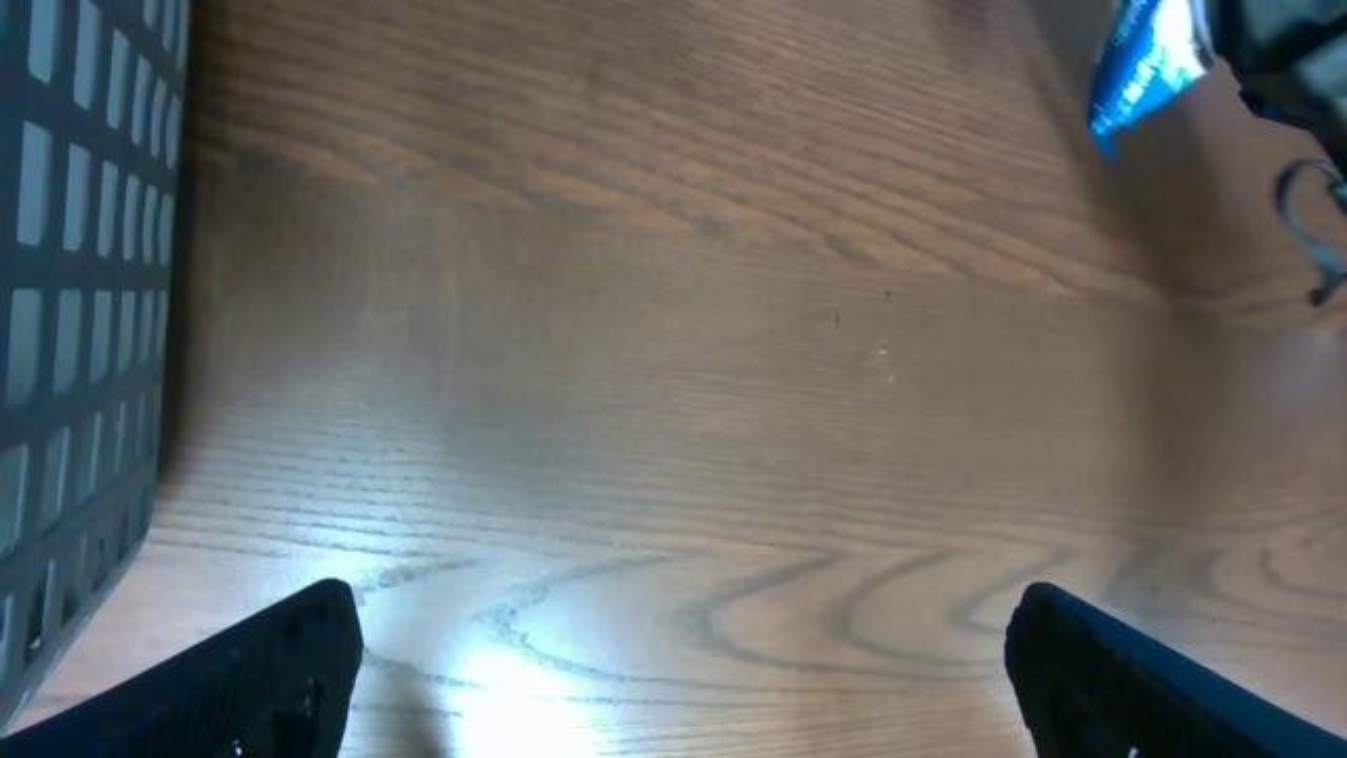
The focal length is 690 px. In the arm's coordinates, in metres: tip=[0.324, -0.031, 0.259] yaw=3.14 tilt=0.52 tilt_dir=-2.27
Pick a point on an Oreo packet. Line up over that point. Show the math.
Oreo packet: pixel (1152, 60)
Spot straight below the gripper: (493, 410)
Offset right in the image ≈ 0.226 m
Offset up in the image ≈ 0.145 m
Image right, in the arm's axes = (cos(yaw), sin(yaw)) = (cos(3.14), sin(3.14)) = (-1.000, 0.002)
Image up, in the arm's axes = (-sin(yaw), cos(yaw)) = (-0.002, -1.000)
Move = offset right × image right + offset up × image up = 0.226 × (-1.000, 0.002) + 0.145 × (-0.002, -1.000) = (-0.226, -0.145) m
New position = tip + move = (0.324, -0.031) + (-0.226, -0.145) = (0.098, -0.176) m
Length of the move = √((-0.226)² + (-0.145)²) = 0.269 m
Lined up already (within 0.02 m)? 0.269 ≥ 0.02, so no
